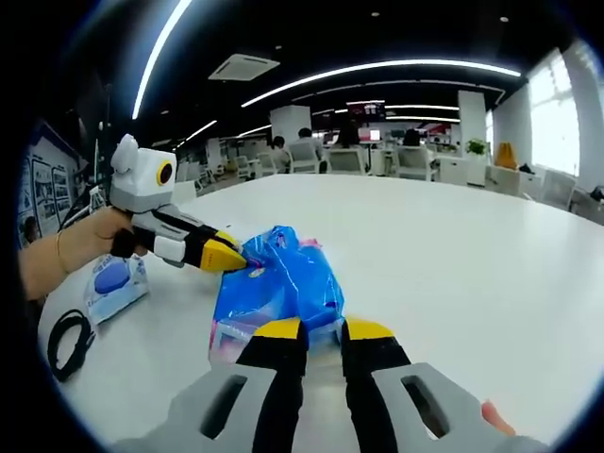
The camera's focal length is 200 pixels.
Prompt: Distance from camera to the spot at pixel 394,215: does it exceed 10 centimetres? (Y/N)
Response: Y

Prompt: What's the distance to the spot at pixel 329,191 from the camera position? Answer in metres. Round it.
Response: approximately 0.58 metres

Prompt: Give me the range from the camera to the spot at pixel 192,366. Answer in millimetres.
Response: approximately 106 millimetres

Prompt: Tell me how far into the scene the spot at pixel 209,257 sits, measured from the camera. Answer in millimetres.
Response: approximately 179 millimetres

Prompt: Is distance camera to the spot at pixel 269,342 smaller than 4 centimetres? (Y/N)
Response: N

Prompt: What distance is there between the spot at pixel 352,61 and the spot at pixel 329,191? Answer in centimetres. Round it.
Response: approximately 410 centimetres

